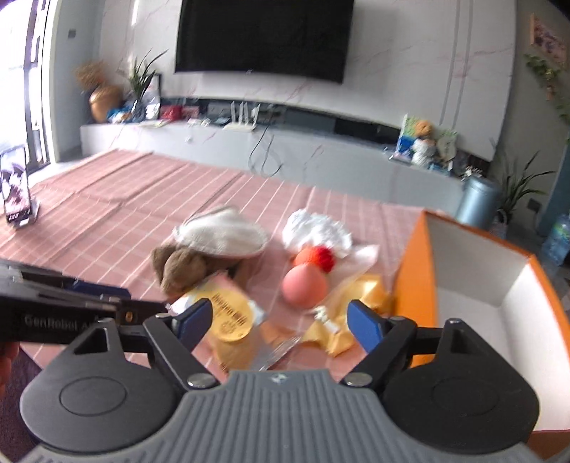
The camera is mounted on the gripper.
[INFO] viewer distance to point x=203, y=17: 1.3 m
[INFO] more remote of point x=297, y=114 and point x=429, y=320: point x=297, y=114
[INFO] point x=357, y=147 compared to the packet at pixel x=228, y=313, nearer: the packet at pixel x=228, y=313
